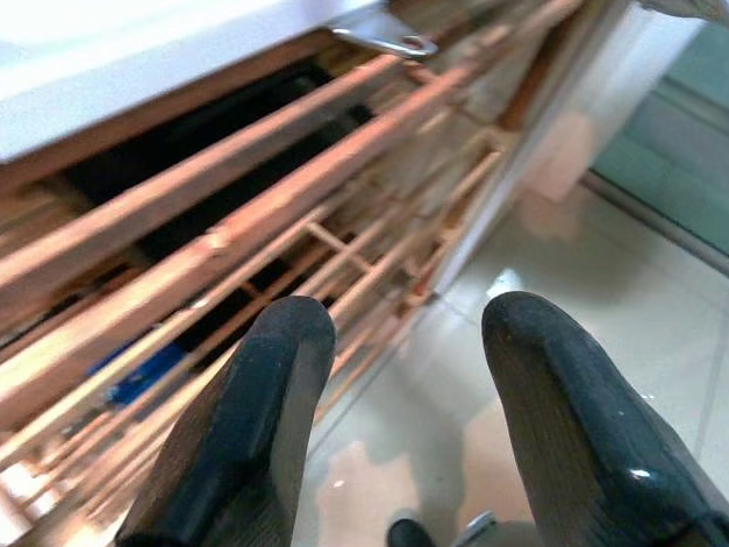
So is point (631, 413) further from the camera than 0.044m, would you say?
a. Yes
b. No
a. Yes
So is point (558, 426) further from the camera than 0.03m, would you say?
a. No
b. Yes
b. Yes
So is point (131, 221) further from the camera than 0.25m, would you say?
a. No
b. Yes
a. No
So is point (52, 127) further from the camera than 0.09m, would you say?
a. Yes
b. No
a. Yes
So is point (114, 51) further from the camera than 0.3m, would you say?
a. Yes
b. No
b. No
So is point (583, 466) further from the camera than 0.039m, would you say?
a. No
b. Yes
b. Yes
